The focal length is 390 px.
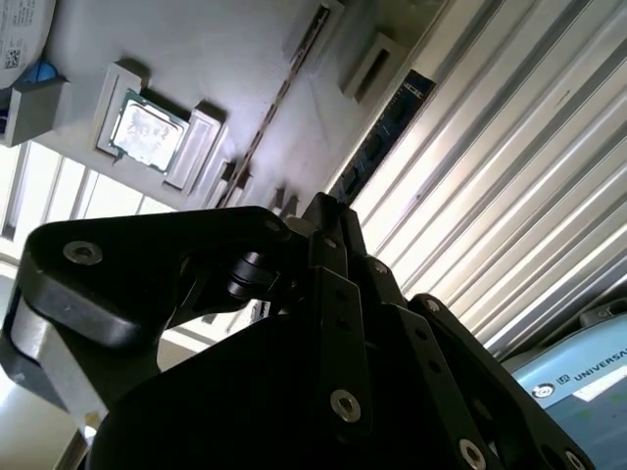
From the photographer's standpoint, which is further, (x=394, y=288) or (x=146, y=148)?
(x=146, y=148)

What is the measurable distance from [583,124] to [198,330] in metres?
0.317

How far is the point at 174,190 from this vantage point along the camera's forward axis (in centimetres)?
24.4

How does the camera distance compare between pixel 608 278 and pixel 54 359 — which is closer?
pixel 54 359

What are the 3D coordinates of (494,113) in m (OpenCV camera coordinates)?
(0.110, -0.074, 0.233)

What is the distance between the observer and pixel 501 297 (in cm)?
30.6

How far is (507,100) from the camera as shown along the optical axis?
9.02 inches

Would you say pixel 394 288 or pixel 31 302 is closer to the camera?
pixel 31 302

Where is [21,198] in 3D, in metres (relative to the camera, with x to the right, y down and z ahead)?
(-0.201, -0.025, 0.264)

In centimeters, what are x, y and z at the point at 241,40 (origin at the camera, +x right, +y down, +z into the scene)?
(-3.9, -10.5, 20.9)

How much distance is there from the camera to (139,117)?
0.219 m

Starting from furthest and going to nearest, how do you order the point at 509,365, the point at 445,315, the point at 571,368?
the point at 509,365 → the point at 571,368 → the point at 445,315

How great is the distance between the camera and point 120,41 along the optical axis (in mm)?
209

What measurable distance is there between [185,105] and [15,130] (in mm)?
87

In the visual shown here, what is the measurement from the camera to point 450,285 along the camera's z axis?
0.988 ft

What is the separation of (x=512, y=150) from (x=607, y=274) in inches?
5.51

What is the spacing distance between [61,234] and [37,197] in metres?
0.237

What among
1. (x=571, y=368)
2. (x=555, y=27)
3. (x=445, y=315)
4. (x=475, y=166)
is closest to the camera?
(x=445, y=315)

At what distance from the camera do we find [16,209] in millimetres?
269

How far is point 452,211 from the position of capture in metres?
0.268

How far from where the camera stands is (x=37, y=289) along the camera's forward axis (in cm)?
6.7

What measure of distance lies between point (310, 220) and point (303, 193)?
0.115 meters

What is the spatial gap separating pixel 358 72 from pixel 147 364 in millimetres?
178
